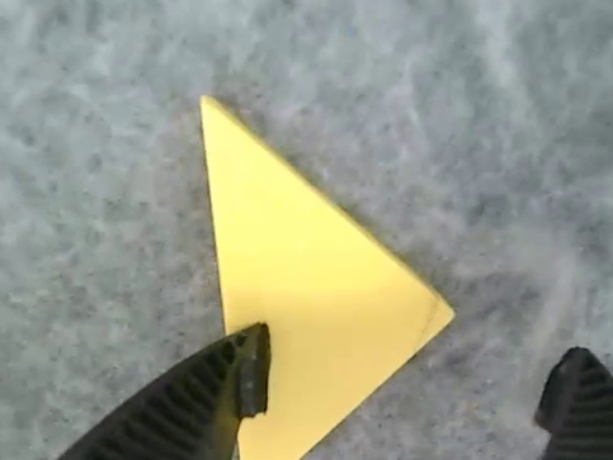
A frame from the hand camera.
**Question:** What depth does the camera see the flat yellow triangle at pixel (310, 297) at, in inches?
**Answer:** 4.8 in

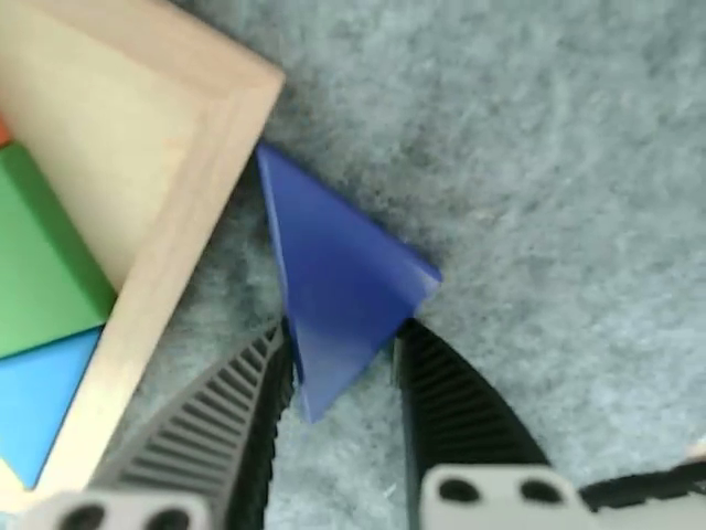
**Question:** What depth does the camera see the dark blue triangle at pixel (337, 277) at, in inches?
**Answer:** 4.5 in

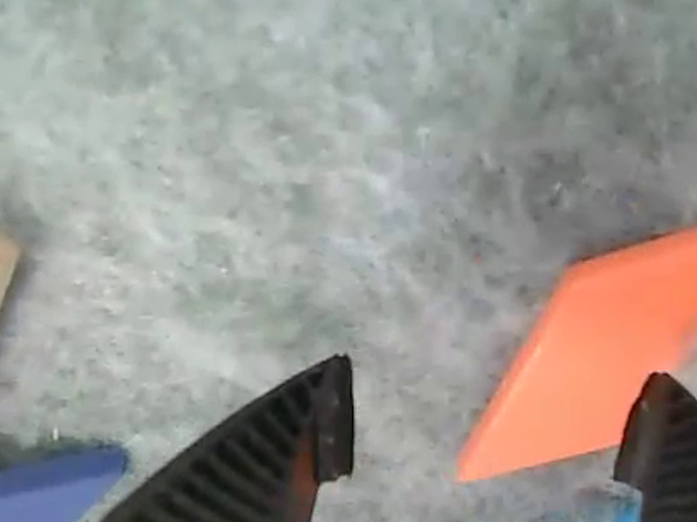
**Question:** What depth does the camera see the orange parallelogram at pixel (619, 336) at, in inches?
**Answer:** 5.5 in

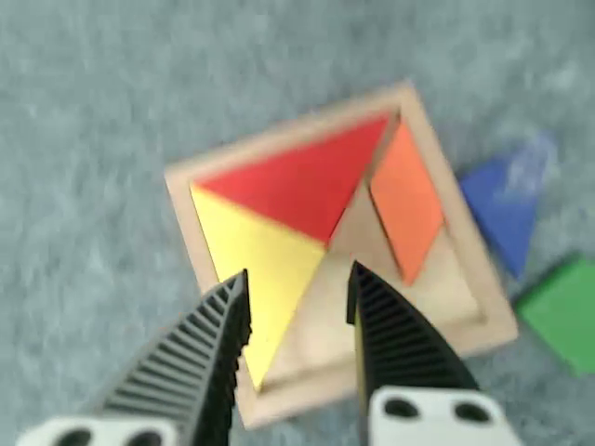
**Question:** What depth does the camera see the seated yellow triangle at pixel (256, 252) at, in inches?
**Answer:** 7.2 in

